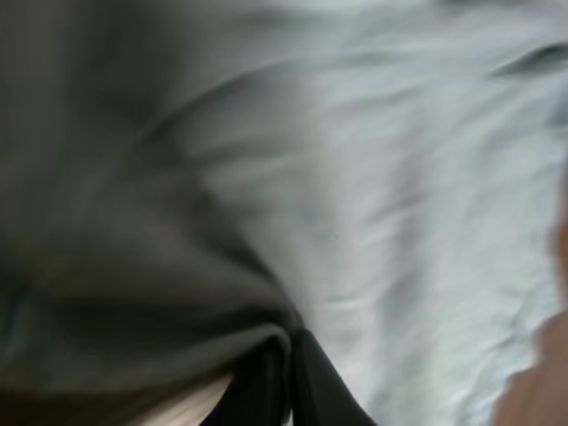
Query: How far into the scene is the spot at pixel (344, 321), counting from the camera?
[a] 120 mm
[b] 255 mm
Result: [a] 120 mm
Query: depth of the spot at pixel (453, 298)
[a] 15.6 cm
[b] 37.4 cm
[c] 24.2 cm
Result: [a] 15.6 cm
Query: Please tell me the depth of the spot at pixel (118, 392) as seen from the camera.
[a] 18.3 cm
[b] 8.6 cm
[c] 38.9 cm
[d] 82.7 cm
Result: [b] 8.6 cm
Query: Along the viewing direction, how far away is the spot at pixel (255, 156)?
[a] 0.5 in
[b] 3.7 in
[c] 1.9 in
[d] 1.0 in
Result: [b] 3.7 in
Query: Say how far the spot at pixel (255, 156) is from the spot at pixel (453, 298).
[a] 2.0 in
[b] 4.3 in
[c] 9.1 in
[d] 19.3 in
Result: [b] 4.3 in
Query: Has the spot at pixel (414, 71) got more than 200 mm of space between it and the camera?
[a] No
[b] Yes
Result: [a] No
